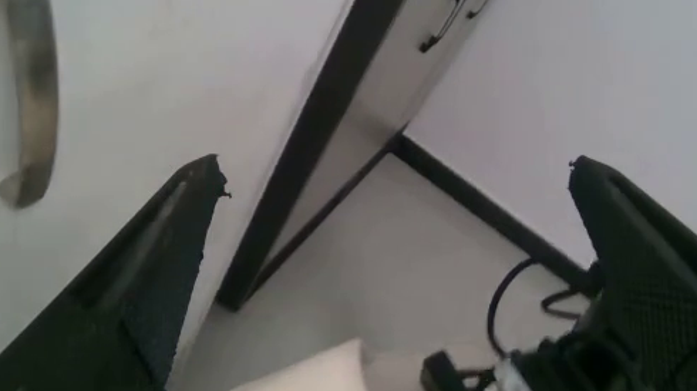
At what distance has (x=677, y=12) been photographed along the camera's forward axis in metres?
0.896

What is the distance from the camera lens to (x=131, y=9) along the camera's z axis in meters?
0.162

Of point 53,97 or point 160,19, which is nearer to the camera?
point 53,97

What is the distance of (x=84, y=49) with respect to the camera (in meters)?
0.151

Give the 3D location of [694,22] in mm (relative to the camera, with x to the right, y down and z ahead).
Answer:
(697, -349, 885)

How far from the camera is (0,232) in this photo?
0.156 meters

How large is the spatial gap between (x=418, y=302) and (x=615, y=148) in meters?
0.624

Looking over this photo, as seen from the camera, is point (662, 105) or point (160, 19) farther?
point (662, 105)

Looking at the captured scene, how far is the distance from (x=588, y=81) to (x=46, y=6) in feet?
3.712

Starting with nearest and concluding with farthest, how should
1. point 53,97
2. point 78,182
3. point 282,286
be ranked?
1. point 53,97
2. point 78,182
3. point 282,286

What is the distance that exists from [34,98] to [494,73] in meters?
1.077

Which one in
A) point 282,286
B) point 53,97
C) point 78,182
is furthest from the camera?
point 282,286

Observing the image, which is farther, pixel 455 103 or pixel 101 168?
pixel 455 103

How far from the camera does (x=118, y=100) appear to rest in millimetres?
176

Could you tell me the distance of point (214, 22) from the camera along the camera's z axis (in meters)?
0.214

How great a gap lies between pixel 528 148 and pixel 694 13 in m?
0.427

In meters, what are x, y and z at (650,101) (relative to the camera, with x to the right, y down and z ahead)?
(0.685, -0.213, 1.008)

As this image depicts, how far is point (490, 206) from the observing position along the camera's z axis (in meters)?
1.220

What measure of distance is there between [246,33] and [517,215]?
1062 mm

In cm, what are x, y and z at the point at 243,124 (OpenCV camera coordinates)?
(-6.8, -4.7, 30.4)

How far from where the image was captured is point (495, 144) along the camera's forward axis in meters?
1.142

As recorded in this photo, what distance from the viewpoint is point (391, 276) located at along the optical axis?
102.4cm

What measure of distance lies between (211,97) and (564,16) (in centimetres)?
99.9
